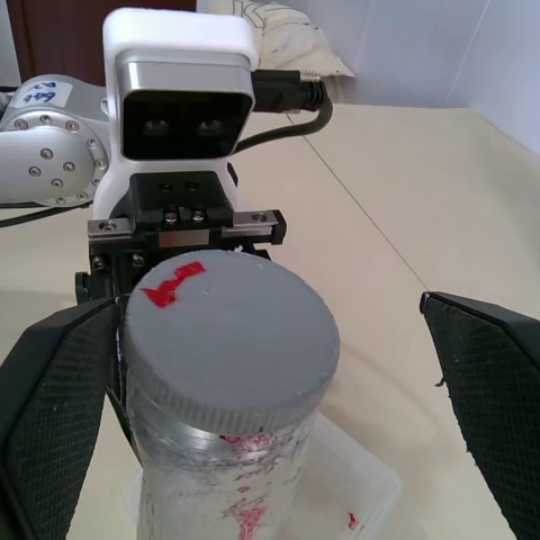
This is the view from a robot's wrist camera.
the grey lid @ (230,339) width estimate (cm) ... 4.5
